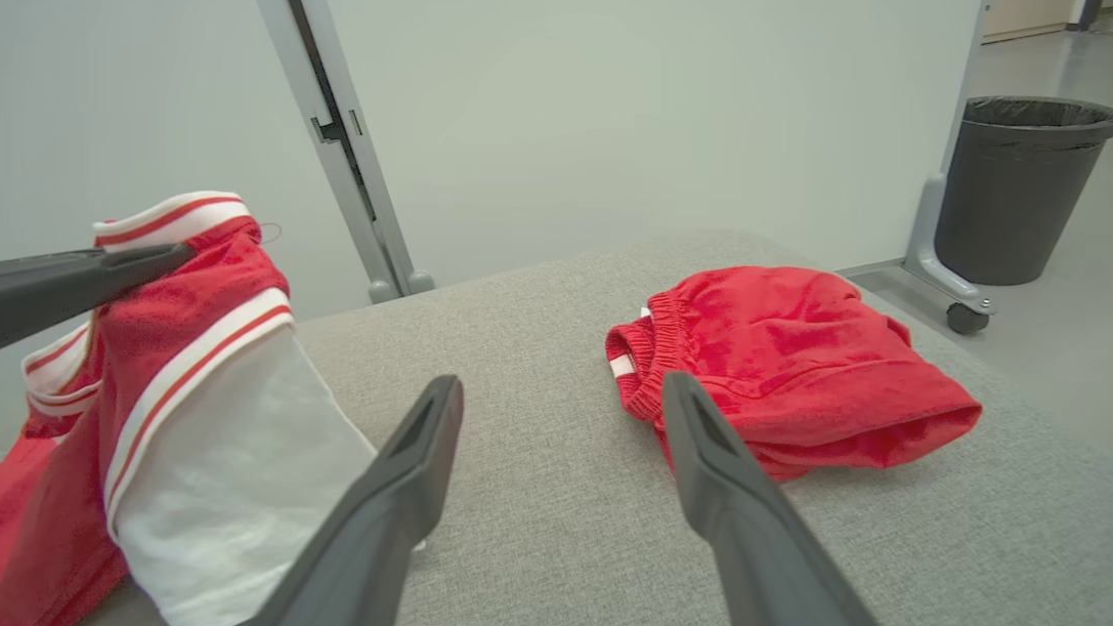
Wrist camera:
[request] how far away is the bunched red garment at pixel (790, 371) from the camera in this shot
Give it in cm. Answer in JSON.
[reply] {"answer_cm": 26.1}
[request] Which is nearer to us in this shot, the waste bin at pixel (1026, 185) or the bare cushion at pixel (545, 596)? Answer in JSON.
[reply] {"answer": "bare cushion"}
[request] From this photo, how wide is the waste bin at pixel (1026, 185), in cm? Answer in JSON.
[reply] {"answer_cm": 24.2}
